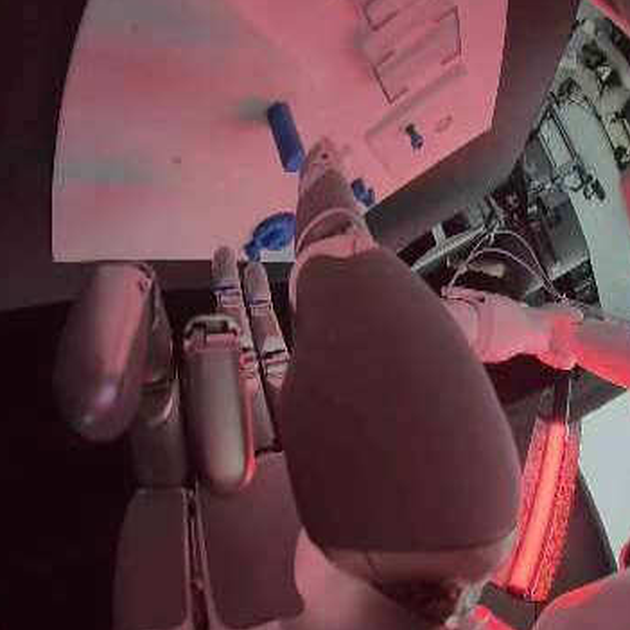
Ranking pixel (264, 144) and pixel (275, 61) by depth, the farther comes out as pixel (264, 144).
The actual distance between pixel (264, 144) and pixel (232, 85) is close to 5.7 centimetres.
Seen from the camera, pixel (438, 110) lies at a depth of 19.3 centimetres.
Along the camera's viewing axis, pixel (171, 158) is 14.2 centimetres out.
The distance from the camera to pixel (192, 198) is 18.9 centimetres.
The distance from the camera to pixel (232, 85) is 11.7 centimetres.
